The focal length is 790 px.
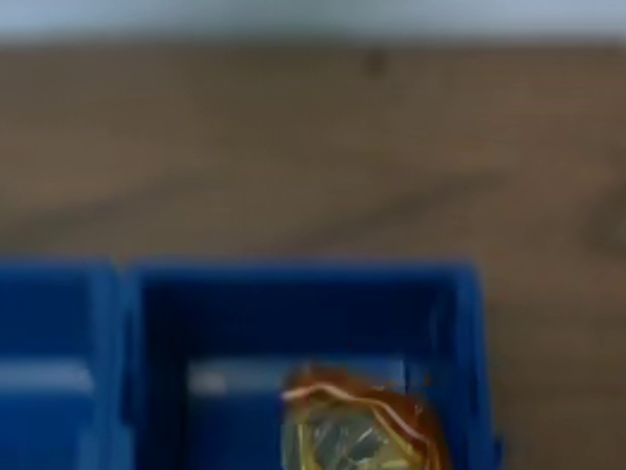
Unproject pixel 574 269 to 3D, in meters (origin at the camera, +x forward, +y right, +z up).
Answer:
(0.313, 0.106, -0.014)

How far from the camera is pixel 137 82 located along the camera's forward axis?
1.096 feet

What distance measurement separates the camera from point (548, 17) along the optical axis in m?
0.329

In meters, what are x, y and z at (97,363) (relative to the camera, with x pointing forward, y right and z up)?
(0.206, -0.056, -0.034)

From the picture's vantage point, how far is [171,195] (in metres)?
0.315

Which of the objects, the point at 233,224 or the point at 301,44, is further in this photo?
the point at 301,44

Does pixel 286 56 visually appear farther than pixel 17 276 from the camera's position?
Yes

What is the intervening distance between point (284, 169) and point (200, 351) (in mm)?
89

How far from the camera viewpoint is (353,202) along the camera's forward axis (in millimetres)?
319

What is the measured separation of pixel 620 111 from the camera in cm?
34.5

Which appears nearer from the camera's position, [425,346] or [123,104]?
[425,346]

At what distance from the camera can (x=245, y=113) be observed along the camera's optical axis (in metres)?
0.332

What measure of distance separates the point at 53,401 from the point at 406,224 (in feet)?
0.488

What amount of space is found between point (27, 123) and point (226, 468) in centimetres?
16.0

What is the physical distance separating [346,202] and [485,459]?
142 mm

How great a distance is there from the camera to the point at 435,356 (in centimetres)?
23.7

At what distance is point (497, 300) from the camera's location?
30.6 centimetres
